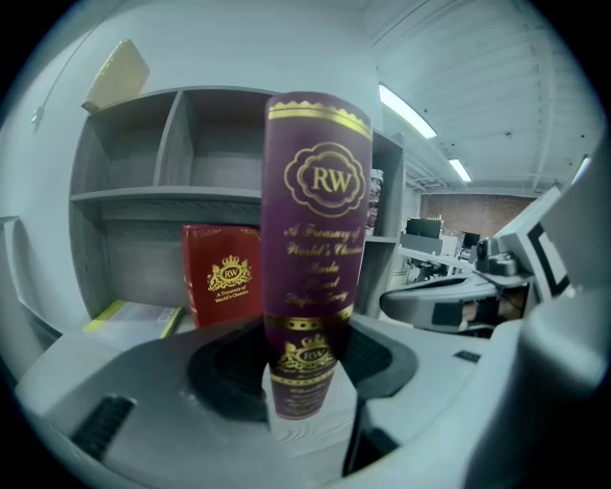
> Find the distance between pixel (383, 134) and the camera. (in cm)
28.6
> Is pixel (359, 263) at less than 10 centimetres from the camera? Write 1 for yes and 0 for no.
1
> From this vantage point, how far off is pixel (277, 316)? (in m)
0.062
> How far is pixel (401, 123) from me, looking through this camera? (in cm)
170.8
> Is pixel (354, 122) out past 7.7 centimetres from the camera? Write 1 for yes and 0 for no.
0
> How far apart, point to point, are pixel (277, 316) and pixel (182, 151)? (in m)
0.374
